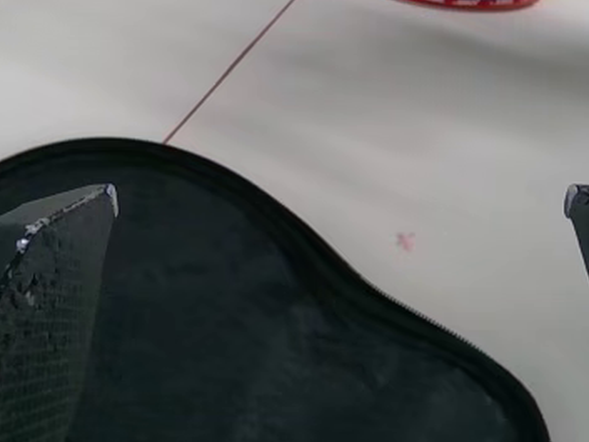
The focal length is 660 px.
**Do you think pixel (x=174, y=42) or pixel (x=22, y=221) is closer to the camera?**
pixel (x=22, y=221)

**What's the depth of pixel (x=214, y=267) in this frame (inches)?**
11.4

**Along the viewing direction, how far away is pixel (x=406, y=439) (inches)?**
9.9

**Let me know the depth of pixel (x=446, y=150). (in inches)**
13.8

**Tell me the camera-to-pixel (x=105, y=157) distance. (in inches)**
12.6

